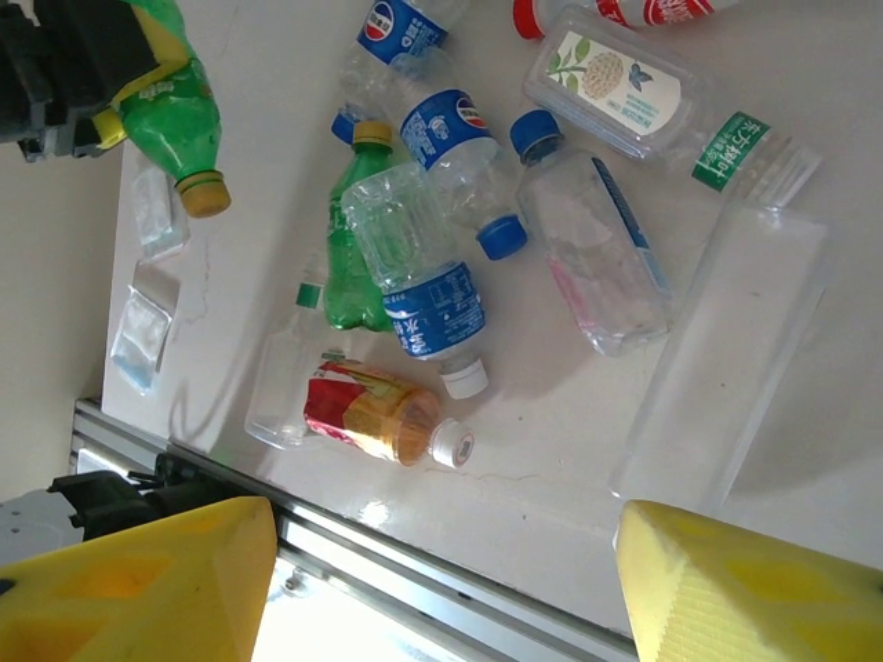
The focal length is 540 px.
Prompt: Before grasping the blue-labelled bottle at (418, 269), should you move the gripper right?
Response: No.

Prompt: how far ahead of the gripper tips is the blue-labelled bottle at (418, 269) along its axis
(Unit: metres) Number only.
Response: 0.262

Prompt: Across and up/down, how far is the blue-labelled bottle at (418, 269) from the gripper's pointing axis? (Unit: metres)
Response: left: 0.017; down: 0.050

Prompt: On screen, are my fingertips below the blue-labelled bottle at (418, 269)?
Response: Yes.

